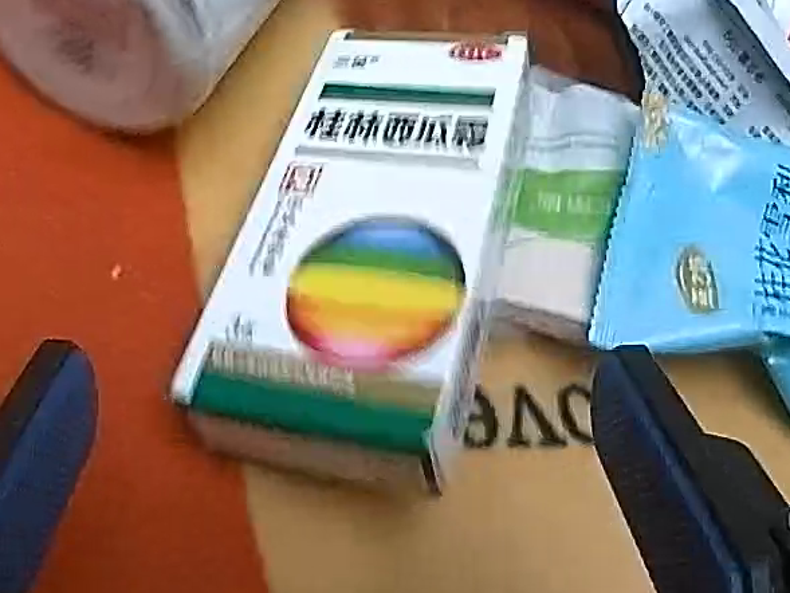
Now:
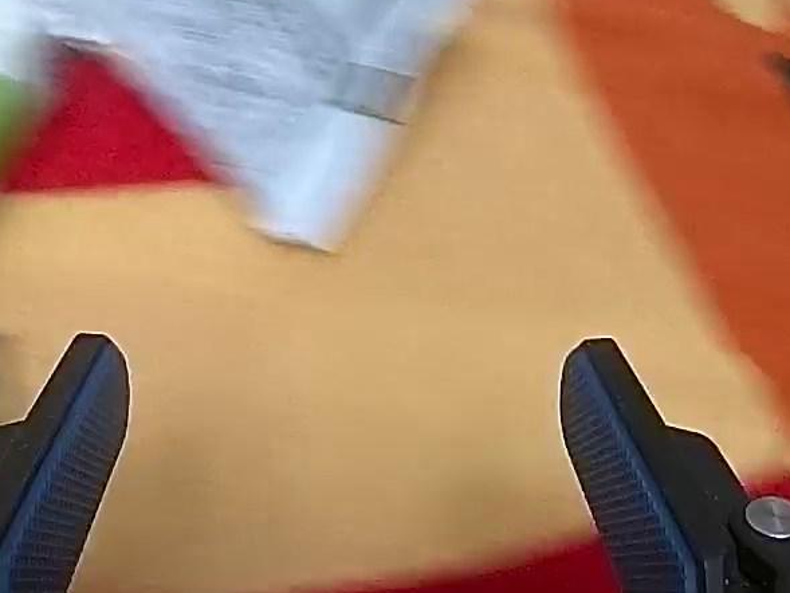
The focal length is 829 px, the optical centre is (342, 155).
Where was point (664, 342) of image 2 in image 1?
out of view
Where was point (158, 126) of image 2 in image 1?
hidden
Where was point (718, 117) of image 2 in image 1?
out of view
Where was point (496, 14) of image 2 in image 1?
out of view
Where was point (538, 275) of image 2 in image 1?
out of view
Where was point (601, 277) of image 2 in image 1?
out of view
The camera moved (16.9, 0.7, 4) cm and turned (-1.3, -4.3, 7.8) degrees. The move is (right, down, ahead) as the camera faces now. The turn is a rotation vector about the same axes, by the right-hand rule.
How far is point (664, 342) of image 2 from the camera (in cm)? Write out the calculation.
Same point in image 1: out of view, so can't triangulate
Depth ≈ 18.3 cm
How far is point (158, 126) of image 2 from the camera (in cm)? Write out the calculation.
Same point in image 1: hidden, so can't triangulate
Depth ≈ 19.5 cm
